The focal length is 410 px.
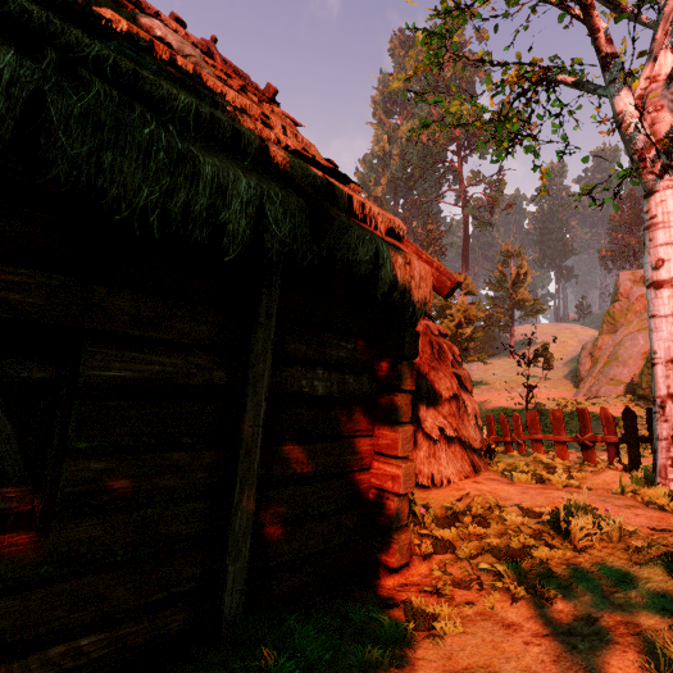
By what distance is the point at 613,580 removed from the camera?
391 centimetres

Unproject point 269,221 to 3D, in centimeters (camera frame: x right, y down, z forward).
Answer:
(-52, -89, 309)

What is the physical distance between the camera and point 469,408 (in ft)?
23.5

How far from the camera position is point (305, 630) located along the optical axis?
336 cm

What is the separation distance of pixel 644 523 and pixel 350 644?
379cm

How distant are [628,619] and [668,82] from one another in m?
9.61

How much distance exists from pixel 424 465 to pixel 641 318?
36.1 m

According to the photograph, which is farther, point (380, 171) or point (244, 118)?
point (380, 171)

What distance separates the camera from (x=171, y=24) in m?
6.45

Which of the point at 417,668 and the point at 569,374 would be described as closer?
the point at 417,668

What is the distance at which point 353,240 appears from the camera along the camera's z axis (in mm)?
3881

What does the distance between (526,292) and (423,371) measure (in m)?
53.1

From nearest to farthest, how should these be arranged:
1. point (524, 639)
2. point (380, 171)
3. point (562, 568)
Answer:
point (524, 639)
point (562, 568)
point (380, 171)

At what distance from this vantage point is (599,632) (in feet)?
10.9

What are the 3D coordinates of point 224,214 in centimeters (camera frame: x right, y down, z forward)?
(-79, -86, 282)

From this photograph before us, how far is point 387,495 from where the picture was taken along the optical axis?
456 centimetres

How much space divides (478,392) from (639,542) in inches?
1354

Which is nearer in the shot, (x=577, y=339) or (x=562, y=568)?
(x=562, y=568)

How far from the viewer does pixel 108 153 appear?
230 centimetres

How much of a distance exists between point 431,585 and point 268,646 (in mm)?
1928

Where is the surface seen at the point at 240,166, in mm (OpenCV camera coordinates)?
(-782, -1381, 3233)

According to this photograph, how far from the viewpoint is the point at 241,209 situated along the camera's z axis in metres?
2.91

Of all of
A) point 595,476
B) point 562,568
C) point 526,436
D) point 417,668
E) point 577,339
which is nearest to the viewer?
point 417,668
